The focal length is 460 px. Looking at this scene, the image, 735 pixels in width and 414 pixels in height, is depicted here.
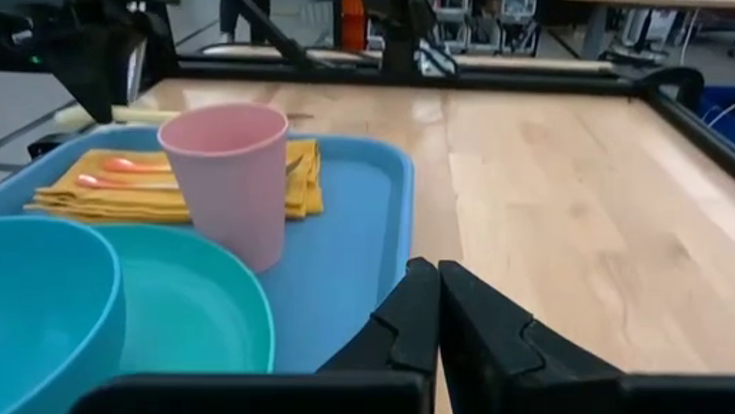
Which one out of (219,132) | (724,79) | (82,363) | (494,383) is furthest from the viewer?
(724,79)

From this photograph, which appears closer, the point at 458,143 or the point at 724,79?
the point at 458,143

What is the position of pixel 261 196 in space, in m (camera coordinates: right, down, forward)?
(-0.071, -0.007, 0.317)

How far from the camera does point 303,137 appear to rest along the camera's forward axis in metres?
0.512

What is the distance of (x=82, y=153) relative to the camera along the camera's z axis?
48.7 cm

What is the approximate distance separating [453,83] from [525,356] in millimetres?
675

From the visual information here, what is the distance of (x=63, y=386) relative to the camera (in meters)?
0.182

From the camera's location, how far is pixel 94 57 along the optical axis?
1.236 feet

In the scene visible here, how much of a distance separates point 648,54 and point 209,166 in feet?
12.234

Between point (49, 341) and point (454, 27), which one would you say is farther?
point (454, 27)

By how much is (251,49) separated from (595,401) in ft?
2.909

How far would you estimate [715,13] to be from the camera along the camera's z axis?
1963 mm

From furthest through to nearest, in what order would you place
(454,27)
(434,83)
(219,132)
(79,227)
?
1. (454,27)
2. (434,83)
3. (219,132)
4. (79,227)

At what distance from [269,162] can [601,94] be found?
1.886 feet

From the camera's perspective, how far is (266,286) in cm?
34.9

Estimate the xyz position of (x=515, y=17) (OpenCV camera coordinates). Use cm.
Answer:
(67.7, -86.2, 206.3)

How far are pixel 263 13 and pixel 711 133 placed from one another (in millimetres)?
618

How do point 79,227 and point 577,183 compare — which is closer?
point 79,227

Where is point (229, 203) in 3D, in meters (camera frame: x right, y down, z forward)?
(-0.091, -0.002, 0.309)

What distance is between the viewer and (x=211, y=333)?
11.63 inches

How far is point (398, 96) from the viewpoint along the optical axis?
2.207ft

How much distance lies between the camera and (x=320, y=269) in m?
0.363

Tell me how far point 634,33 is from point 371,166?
140.68 inches
